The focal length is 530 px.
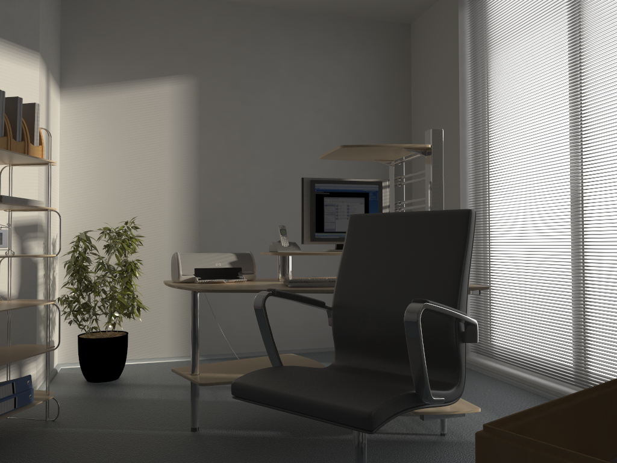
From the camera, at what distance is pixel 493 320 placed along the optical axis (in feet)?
12.7

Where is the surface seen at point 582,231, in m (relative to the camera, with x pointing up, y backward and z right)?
(0.00, -3.08, 1.58)

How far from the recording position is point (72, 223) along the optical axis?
13.5ft

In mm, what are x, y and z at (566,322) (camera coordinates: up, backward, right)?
(-543, -3197, 1541)

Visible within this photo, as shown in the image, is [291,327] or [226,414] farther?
[291,327]

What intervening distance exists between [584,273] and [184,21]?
3.53 m

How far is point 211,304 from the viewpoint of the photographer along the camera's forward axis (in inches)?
174

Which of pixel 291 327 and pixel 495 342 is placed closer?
pixel 495 342

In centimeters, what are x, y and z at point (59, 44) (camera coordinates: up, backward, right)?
(144, -411, -191)

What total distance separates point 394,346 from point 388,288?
193 mm

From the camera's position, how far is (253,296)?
4510mm

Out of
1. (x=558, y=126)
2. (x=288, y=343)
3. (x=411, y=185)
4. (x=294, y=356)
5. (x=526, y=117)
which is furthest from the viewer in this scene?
(x=411, y=185)

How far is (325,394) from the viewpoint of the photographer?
1385 mm

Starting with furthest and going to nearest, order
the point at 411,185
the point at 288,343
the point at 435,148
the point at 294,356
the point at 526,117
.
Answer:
the point at 411,185, the point at 288,343, the point at 526,117, the point at 294,356, the point at 435,148

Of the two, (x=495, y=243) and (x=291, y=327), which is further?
(x=291, y=327)

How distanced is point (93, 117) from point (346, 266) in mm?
3056

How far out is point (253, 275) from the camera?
9.60 ft

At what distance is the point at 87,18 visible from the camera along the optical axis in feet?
13.7

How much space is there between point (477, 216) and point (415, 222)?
241 centimetres

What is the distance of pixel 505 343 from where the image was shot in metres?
3.93

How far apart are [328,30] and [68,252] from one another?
290 cm

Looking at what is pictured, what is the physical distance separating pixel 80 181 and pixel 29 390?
1.92 meters

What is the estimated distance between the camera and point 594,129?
316 centimetres
